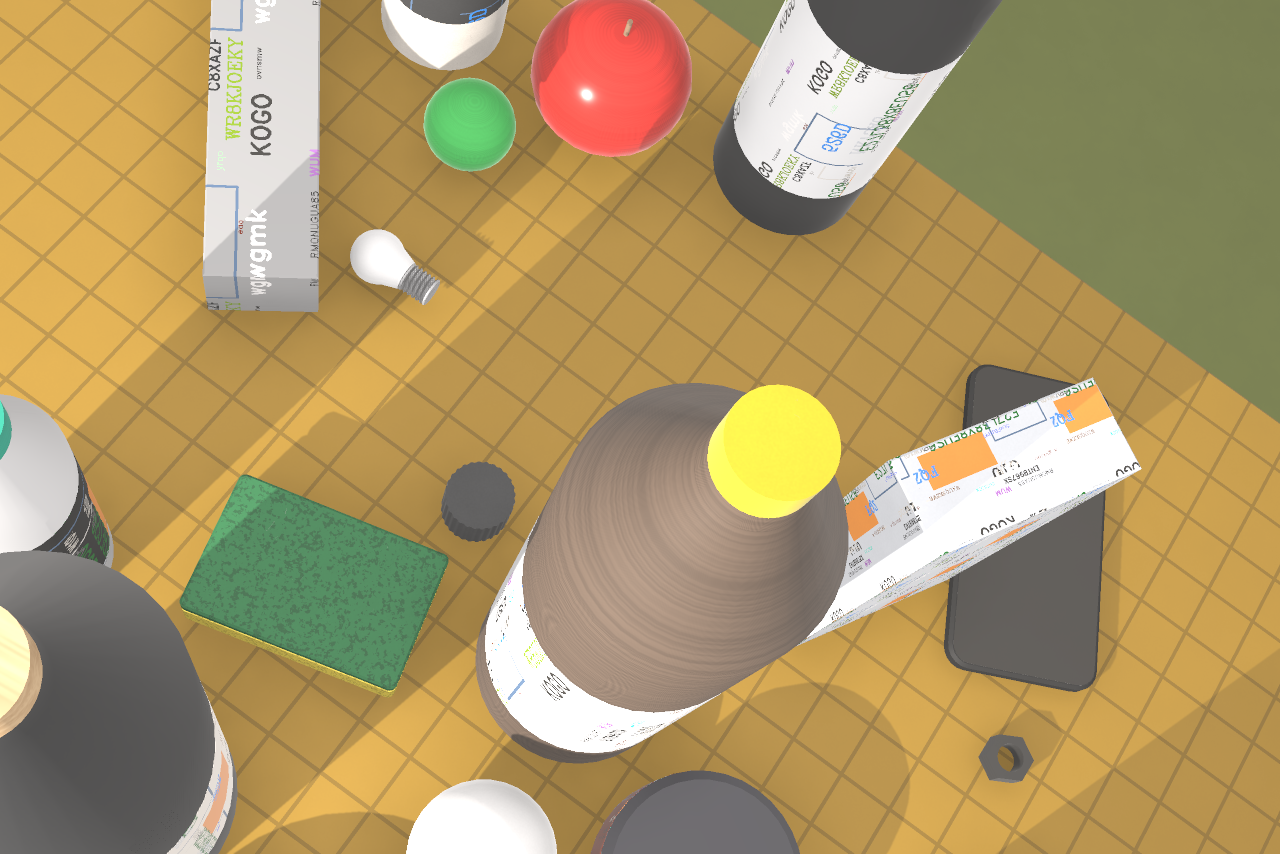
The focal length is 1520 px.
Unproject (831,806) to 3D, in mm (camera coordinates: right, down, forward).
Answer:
(84, 165, 664)

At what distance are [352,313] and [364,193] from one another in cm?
6.1

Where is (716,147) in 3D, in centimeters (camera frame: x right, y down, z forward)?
(3.8, -13.8, 75.0)

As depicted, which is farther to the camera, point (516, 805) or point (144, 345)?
point (144, 345)

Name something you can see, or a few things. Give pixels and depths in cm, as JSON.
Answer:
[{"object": "box", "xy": [974, 497], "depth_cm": 52.4}, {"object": "bulb", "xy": [390, 265], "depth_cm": 67.9}]

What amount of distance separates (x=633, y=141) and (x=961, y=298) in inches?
7.28

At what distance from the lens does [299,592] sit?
0.621m

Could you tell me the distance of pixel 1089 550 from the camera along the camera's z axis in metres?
0.719

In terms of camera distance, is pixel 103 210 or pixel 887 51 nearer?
pixel 887 51

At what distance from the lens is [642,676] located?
17.71 inches

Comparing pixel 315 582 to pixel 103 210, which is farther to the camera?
pixel 103 210

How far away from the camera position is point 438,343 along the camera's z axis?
695mm

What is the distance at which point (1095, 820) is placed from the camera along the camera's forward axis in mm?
686

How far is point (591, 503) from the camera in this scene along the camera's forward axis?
0.425 m

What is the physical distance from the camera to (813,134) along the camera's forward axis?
663 millimetres

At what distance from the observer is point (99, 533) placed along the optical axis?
0.594m

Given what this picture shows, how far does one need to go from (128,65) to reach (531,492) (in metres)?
0.275

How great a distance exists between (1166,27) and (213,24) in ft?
4.501
